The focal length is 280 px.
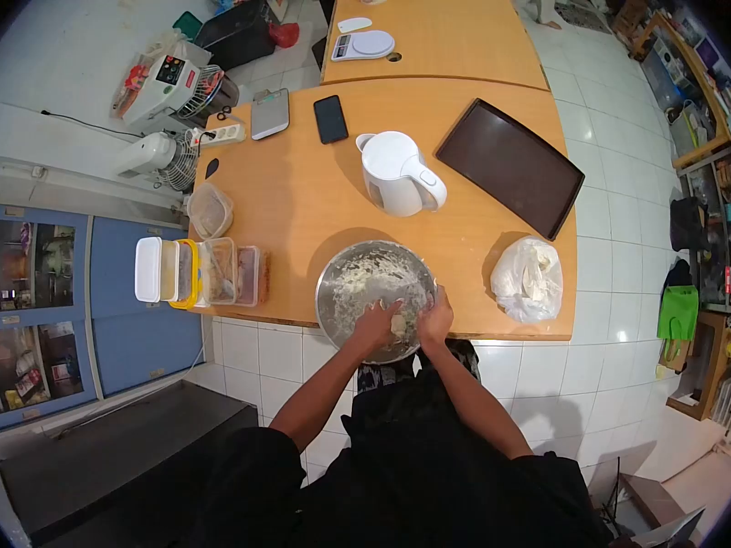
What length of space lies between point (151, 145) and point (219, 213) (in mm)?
717

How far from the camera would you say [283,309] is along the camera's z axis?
2.428 feet

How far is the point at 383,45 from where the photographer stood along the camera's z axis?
2.169ft

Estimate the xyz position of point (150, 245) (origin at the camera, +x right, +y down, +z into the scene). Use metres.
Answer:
(-0.496, -0.073, 0.510)

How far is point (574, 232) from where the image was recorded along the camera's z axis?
57.8 cm

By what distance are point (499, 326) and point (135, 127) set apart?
190.9 centimetres

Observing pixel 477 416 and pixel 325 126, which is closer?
pixel 477 416

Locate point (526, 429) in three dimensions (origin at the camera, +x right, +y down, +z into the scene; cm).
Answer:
(93.2, 87.4, 123.4)

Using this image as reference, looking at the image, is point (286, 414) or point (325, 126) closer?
point (286, 414)

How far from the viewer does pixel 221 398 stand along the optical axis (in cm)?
161.1

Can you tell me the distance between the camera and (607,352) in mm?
1119

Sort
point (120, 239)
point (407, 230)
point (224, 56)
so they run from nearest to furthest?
point (407, 230)
point (120, 239)
point (224, 56)

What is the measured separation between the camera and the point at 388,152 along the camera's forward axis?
48.6 cm

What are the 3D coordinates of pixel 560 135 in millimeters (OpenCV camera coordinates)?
(563, -404, 592)

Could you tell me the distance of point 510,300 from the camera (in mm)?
588

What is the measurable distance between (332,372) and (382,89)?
2.488 ft

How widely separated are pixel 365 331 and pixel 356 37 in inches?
35.39

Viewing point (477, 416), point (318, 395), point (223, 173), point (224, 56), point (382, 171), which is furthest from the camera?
point (224, 56)

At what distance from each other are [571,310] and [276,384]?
1.613 m

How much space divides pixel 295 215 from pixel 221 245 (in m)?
0.218

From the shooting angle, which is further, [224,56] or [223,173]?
[224,56]

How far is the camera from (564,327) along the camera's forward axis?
23.46 inches

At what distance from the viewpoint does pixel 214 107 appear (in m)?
1.190
